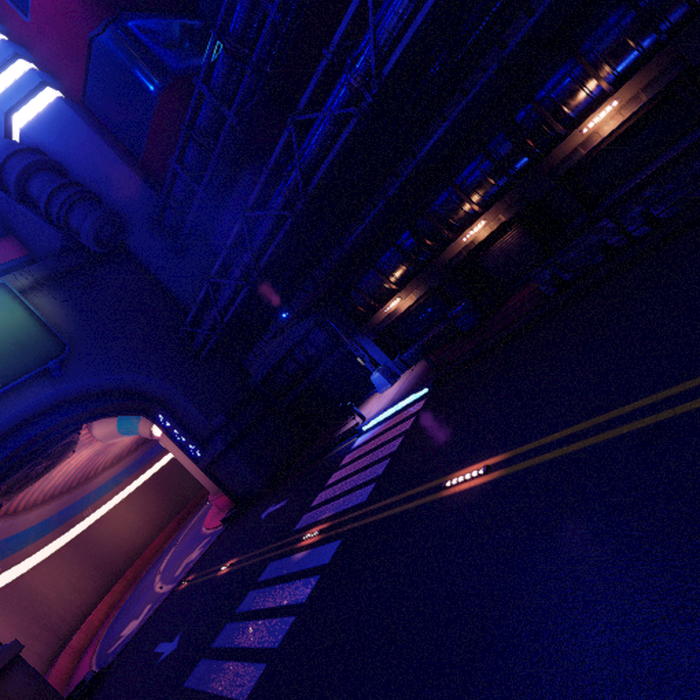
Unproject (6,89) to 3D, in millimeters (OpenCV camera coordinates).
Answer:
(-22282, -16818, 27942)

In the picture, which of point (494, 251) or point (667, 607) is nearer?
point (667, 607)

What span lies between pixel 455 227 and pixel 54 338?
2128 cm

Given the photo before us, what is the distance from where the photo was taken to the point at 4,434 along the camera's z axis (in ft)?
72.8

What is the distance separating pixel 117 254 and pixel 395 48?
22.6 metres

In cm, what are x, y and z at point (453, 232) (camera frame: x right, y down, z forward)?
(411, -469, 1766)

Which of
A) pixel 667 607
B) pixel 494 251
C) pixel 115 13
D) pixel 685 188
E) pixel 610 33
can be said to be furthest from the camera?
pixel 115 13

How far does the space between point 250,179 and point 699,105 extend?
65.0 ft

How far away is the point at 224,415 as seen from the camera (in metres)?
27.2

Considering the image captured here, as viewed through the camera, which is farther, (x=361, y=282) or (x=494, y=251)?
(x=361, y=282)

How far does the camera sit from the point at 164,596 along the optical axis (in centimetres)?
2517

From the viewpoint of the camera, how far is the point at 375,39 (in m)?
13.5

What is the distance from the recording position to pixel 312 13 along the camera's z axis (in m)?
26.5

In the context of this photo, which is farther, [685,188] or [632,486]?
[685,188]

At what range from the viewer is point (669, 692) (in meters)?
3.58

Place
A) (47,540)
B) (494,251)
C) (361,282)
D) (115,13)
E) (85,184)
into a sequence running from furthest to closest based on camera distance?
(47,540), (85,184), (115,13), (361,282), (494,251)

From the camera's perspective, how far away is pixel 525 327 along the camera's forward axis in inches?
533

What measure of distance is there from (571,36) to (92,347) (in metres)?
25.7

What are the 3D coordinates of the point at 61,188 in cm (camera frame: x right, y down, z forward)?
(-1639, -912, 2451)

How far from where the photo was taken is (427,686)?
5.46 metres

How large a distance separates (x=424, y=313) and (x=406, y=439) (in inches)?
323

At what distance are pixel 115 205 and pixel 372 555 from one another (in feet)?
93.1

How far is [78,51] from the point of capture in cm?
2652
